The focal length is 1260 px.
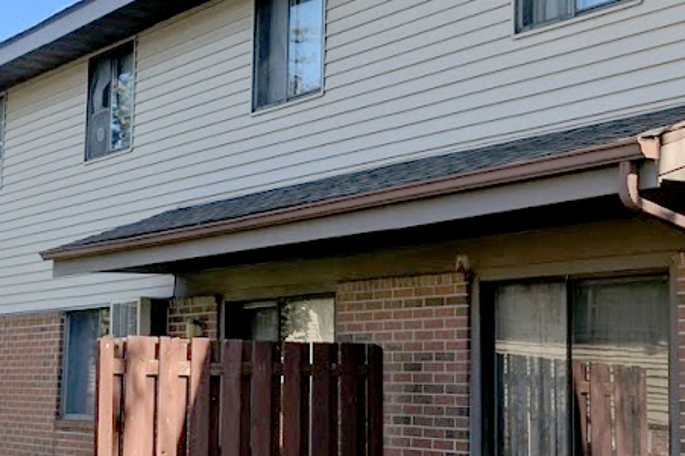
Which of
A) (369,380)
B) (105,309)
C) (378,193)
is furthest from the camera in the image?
(105,309)

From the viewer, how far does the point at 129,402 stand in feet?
27.9

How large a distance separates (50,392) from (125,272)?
2.38 m

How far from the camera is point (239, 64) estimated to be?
12017mm

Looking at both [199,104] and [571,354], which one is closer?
[571,354]

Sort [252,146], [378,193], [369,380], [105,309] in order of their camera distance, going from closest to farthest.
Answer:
[378,193]
[369,380]
[252,146]
[105,309]

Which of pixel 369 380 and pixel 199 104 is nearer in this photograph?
pixel 369 380

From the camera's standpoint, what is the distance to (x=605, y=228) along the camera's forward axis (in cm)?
808

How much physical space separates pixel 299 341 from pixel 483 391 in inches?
70.2

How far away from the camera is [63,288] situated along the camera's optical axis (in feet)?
47.7

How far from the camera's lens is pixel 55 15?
13.9 m

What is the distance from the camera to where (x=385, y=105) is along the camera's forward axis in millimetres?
10173

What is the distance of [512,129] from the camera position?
8.93m

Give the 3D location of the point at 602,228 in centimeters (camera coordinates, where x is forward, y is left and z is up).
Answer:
(810, -166, -1)

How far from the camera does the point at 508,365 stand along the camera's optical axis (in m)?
8.88

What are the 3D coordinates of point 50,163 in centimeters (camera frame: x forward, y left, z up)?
(1514, 355, 79)

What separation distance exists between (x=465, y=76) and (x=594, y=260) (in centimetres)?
197

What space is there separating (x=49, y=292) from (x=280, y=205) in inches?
244

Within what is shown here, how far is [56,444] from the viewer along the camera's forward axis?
1410cm

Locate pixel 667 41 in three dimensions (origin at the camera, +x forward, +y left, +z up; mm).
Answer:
(7976, -2034, 1166)

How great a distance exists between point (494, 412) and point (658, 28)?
2873 millimetres

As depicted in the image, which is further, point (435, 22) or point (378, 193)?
point (435, 22)

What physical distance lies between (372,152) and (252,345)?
2042 mm
